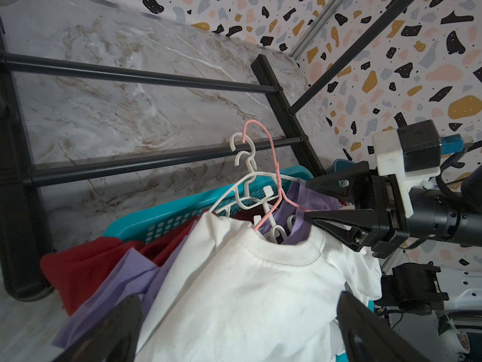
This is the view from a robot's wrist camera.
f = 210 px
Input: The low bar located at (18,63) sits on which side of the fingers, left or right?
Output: Left.
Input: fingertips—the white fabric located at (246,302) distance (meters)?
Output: 0.101 m.
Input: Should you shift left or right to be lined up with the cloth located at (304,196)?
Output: Right.
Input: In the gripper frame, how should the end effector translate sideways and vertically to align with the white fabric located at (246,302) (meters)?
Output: 0.006 m to the right / 0.081 m down.
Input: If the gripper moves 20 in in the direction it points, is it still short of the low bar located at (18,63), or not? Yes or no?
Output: No.
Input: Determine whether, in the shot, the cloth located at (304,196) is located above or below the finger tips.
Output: Above.
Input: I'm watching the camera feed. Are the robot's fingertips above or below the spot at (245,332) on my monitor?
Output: Above.
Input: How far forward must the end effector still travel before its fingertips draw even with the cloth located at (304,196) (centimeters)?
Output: 20.5 cm.
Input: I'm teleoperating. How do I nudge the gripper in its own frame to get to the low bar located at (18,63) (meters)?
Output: 0.297 m to the left / 0.103 m up / 0.256 m forward.
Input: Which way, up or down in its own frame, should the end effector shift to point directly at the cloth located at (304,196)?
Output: Down.
